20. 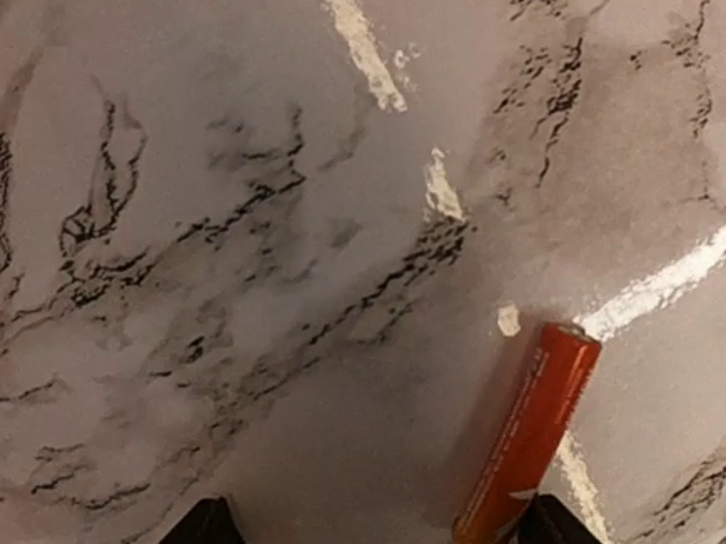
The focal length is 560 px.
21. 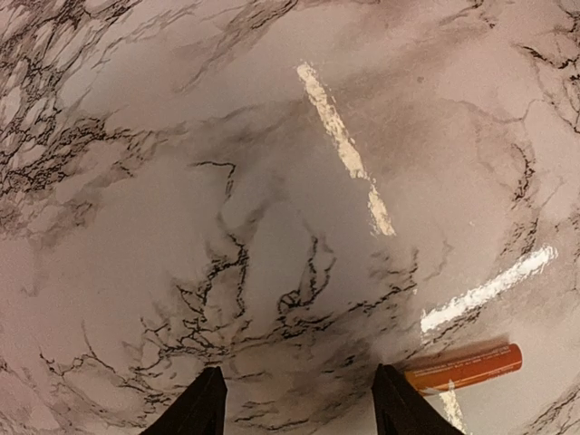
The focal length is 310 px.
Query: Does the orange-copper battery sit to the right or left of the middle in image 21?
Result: Right.
